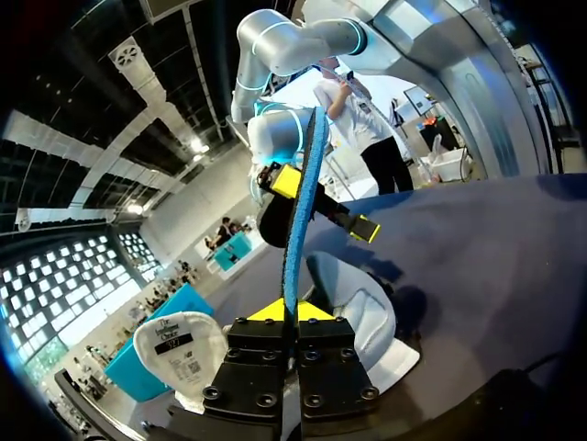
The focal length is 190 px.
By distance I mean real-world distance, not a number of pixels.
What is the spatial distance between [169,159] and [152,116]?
2.360 m

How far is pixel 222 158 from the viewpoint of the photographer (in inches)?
245.19

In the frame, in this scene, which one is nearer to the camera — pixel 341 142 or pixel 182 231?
pixel 341 142

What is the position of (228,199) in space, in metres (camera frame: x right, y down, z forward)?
(-2.158, -0.858, 6.365)

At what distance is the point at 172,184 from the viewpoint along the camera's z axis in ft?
20.071

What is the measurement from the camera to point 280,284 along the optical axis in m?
0.450

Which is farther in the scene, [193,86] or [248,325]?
[193,86]

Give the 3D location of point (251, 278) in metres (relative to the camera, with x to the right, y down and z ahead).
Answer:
(-0.141, 0.188, 0.652)

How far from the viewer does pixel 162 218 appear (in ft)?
20.308

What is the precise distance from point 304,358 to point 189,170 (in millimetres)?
7477

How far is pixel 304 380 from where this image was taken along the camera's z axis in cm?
5.1

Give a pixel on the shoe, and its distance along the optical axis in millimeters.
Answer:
(362, 304), 115 millimeters

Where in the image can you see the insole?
(298,211)

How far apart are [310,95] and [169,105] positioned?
4.165 metres

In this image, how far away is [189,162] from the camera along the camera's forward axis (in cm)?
620.2

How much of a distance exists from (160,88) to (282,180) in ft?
16.634

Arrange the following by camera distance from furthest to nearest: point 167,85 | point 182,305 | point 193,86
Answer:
point 193,86 → point 167,85 → point 182,305

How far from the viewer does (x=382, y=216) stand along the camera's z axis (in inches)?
15.28

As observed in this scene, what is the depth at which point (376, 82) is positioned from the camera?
2.124 meters
